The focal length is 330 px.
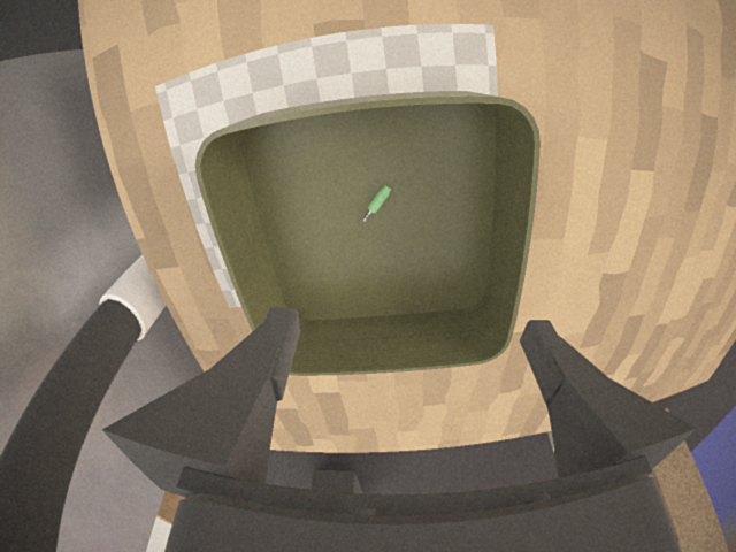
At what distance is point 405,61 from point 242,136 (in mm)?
162

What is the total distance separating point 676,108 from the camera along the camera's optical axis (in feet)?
0.74

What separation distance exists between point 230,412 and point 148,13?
36.6 cm

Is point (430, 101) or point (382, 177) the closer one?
point (430, 101)

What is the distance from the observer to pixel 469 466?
1.97m

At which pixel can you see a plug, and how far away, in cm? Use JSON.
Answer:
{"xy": [377, 201], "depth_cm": 30.2}

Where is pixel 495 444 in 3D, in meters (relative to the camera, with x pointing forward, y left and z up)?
(1.787, -0.799, -1.059)

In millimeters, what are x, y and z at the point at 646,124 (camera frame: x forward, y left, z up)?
(244, -307, 166)

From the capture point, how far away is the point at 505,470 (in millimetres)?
2066

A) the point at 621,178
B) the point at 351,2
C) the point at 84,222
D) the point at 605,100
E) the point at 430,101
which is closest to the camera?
the point at 430,101

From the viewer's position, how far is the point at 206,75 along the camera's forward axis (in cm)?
24.3

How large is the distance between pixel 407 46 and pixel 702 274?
0.57m

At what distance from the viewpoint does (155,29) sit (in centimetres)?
21.0

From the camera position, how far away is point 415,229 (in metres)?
0.33

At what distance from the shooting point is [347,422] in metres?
0.54

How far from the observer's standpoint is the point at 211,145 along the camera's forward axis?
0.21 meters

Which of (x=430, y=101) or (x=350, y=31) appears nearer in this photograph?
(x=430, y=101)

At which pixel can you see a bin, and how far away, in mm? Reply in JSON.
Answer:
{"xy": [407, 253], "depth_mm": 343}

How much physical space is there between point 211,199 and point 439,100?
178 millimetres
